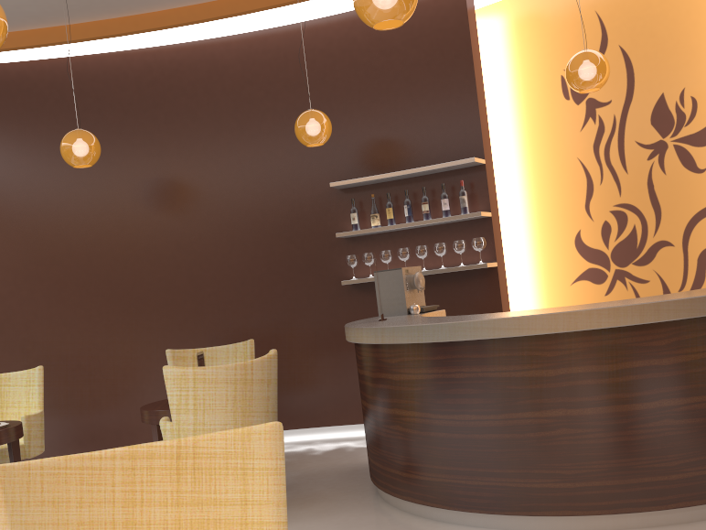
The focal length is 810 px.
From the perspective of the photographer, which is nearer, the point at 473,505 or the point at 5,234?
the point at 473,505

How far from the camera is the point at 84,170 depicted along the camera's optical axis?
758cm

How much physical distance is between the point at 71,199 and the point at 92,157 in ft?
5.26

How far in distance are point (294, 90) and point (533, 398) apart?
14.3 feet

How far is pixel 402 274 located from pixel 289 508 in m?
1.82

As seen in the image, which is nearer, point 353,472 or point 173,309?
point 353,472

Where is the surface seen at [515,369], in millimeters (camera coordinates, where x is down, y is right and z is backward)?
(525, 816, -4077)

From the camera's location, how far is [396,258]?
7.23m

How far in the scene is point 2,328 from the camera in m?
7.45

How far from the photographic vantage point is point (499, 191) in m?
7.68

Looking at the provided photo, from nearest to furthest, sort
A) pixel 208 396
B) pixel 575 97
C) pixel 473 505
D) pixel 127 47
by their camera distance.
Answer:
1. pixel 473 505
2. pixel 208 396
3. pixel 575 97
4. pixel 127 47

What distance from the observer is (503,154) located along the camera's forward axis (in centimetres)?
763

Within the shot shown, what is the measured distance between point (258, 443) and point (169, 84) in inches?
242

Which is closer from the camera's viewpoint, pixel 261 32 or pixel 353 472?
pixel 353 472

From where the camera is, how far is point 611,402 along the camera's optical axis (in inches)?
155

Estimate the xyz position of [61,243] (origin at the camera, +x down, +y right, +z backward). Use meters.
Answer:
(-0.20, -2.72, -7.54)

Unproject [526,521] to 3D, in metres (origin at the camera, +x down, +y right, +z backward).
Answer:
(1.31, 0.88, -4.11)

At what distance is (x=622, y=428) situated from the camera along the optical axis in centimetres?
394

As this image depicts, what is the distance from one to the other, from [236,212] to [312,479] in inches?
110

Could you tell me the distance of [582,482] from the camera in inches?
156

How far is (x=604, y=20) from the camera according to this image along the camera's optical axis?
6.98 metres

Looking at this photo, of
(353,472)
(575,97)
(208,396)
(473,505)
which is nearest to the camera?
(473,505)

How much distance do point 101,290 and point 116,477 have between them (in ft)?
18.8
